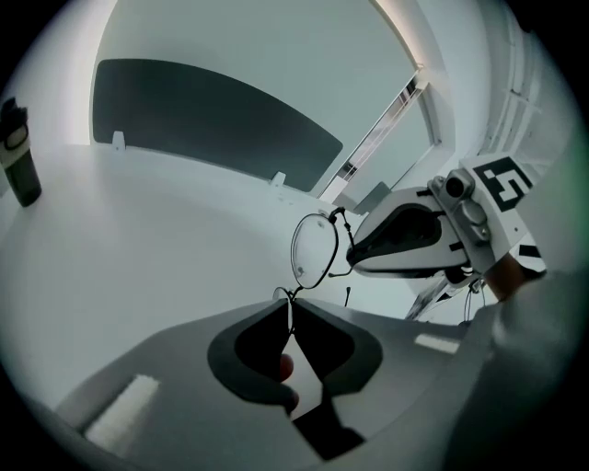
Tell me the distance between the camera and the surface at (x=285, y=196). Answer in cm. Roughly 48.2 cm from the viewpoint.
Distance of the surface at (x=375, y=228) from the lens? Answer in cm. That's 10.9 cm.
Checking: how far is the surface at (x=188, y=165) from the surface at (x=240, y=238)? Answer in cm. Just about 29.0 cm.
For this image, is the surface at (x=188, y=165) less than 70 cm away from the camera? Yes.
Camera-wise, the surface at (x=240, y=238) or the surface at (x=303, y=196), which is closer? It looks like the surface at (x=240, y=238) is nearer.
I want to know how far the surface at (x=303, y=196) is from the surface at (x=375, y=228). Answer in cm. Looks like 48.3 cm.
Give me the depth of the surface at (x=333, y=288). Answer in cm. 28.8 cm, roughly.
what is distance of the surface at (x=280, y=112) to the camera
Answer in cm. The surface at (x=280, y=112) sits about 31.1 cm away.
